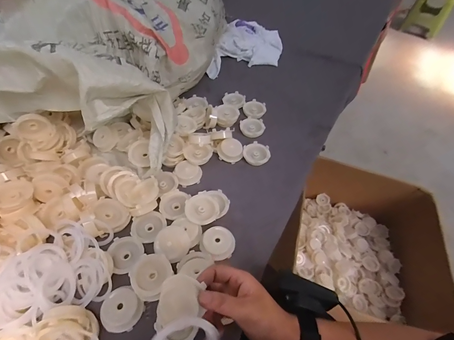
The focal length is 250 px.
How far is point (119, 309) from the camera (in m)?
0.33
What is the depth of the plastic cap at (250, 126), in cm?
56.3
